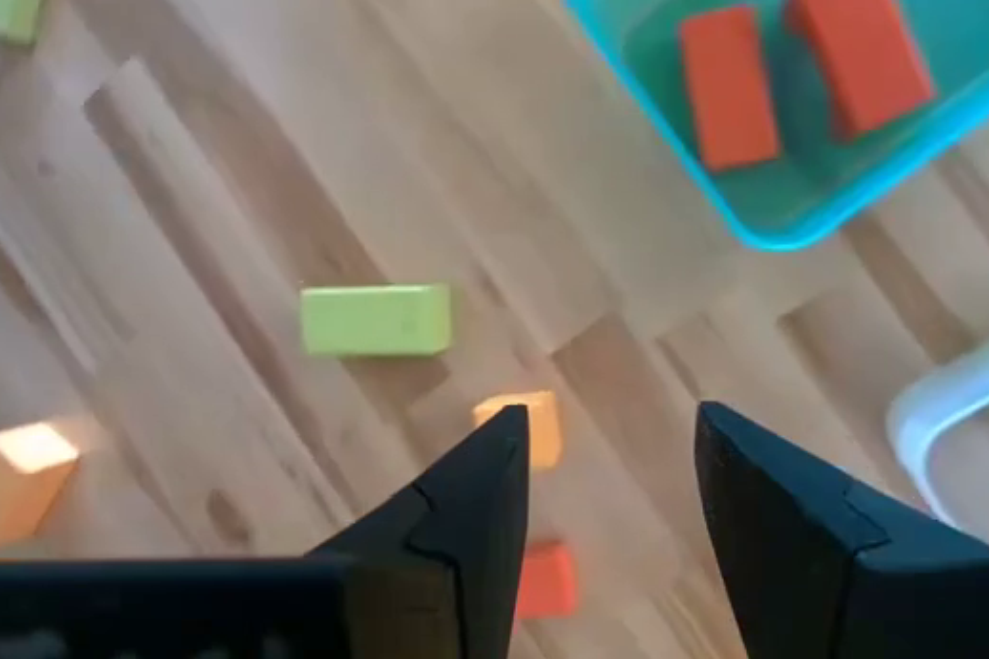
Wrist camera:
What is the distance that the fingertips are from the orange block located at 720,35? Use a full sentence. Right now, the orange block located at 720,35 is 19.6 cm from the gripper tips.
How far ahead, along the approach direction, is the light green rectangular bar block located at 10,12 from the gripper fingers? Use a full sentence. Looking down the gripper's axis, the fingertips are behind the light green rectangular bar block located at 10,12 by 25.4 cm.
The light green rectangular bar block located at 10,12 sideways from the fingers: how far? Use a full sentence. Measured left/right from the fingertips, the light green rectangular bar block located at 10,12 sits 29.2 cm to the left.
up or down, end-effector frame, gripper line to the light green rectangular bar block located at 10,12, how far
Use a full sentence. Viewed through the wrist-mounted camera, the light green rectangular bar block located at 10,12 is displaced vertically from the gripper's boresight by 9.4 cm up.
